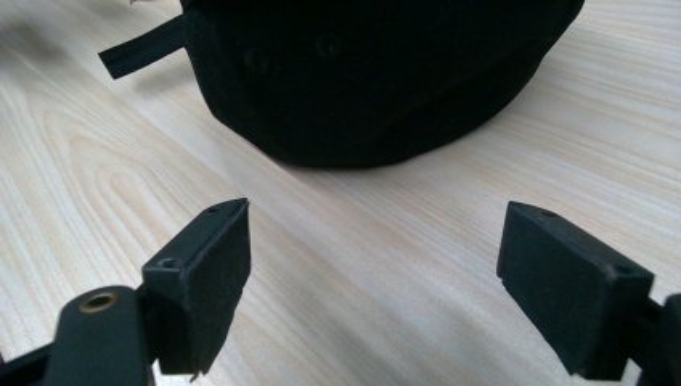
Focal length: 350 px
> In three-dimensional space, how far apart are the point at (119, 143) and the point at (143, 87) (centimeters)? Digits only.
5.2
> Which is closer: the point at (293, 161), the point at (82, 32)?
point at (293, 161)
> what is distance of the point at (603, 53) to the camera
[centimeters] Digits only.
19.1
